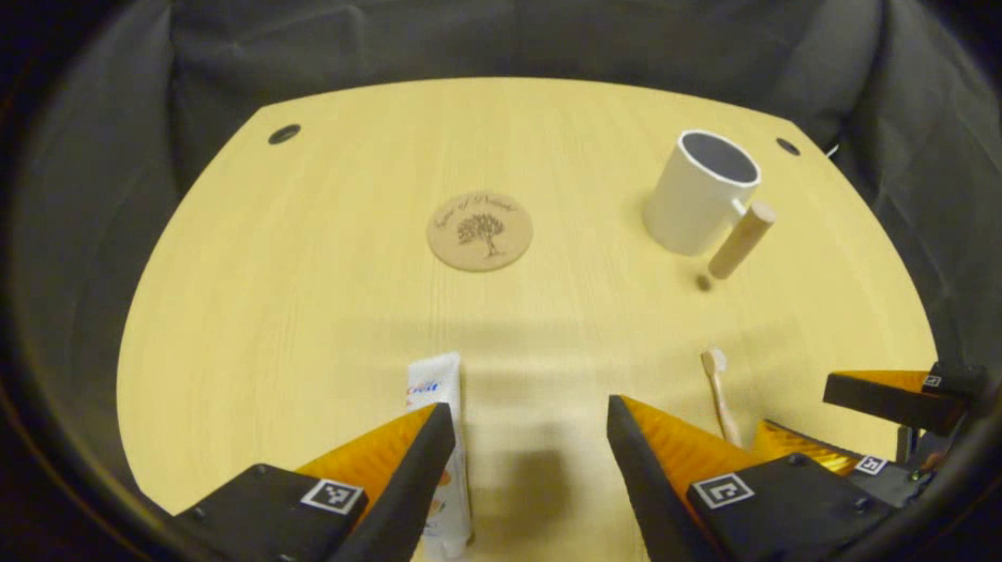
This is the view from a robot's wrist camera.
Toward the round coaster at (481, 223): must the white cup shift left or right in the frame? left
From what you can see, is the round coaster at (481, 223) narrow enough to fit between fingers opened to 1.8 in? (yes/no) no
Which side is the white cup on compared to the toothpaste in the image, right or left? right
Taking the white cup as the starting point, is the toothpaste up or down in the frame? down
